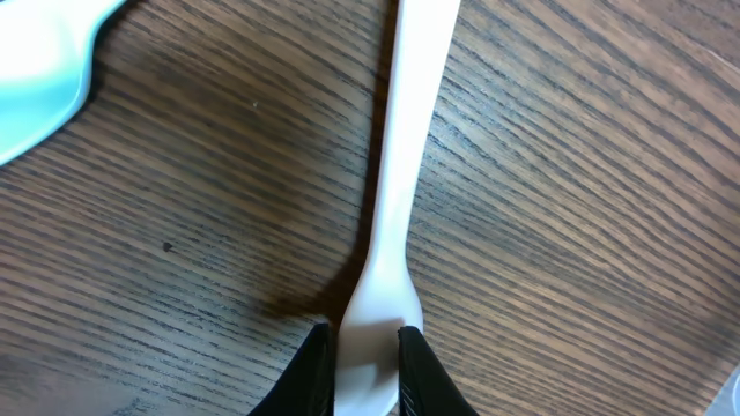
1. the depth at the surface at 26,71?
~8.4 centimetres.
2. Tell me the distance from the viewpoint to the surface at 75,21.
~8.3 centimetres.
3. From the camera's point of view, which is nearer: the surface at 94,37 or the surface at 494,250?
The surface at 94,37.
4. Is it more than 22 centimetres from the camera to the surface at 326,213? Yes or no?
No.
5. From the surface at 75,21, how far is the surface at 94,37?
~0.4 centimetres.
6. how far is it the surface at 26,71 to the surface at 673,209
~18.1 centimetres.
